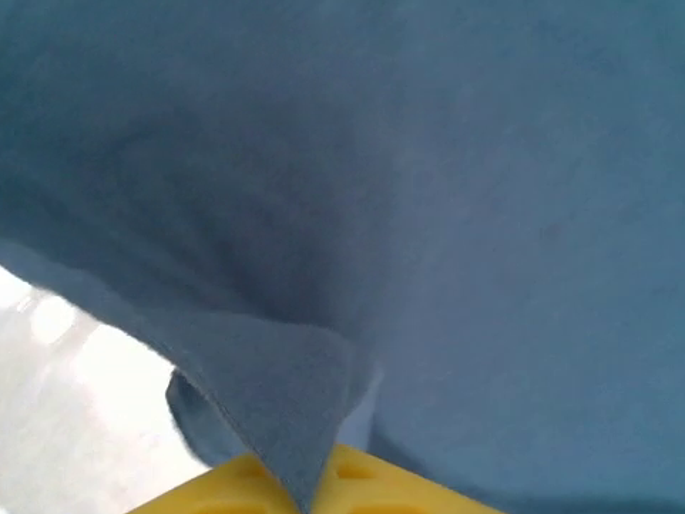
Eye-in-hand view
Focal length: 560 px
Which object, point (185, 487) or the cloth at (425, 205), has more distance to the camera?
The cloth at (425, 205).
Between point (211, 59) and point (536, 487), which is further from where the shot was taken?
Point (536, 487).
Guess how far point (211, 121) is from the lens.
216 mm.
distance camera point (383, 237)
236 mm.
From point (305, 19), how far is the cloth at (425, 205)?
88 mm.
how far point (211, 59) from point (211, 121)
23 mm.
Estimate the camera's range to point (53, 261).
210 mm.
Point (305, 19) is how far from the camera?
214 mm.
